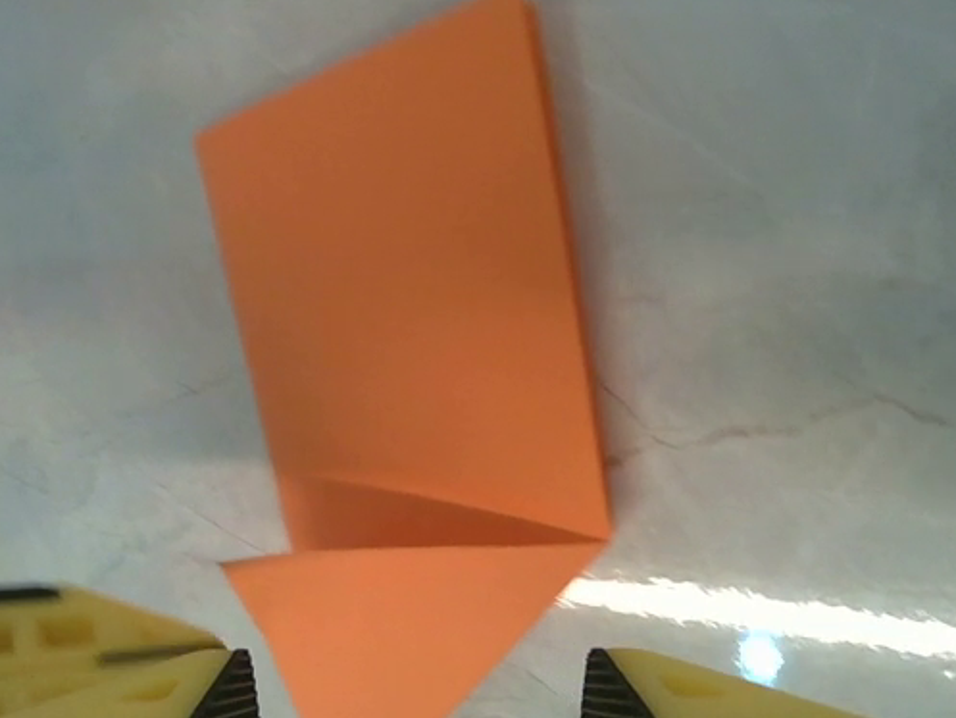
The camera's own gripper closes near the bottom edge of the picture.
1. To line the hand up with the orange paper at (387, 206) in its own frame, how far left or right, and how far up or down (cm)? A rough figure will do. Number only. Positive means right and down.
-1, -4
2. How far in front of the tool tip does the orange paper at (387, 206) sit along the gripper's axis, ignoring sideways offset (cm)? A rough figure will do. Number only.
9
